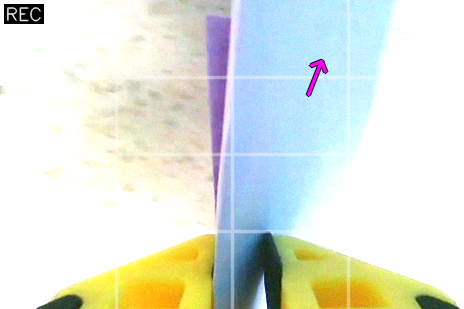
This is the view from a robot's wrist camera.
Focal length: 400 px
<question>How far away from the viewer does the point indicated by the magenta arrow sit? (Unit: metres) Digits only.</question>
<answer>0.121</answer>
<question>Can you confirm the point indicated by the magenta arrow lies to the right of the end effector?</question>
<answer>yep</answer>
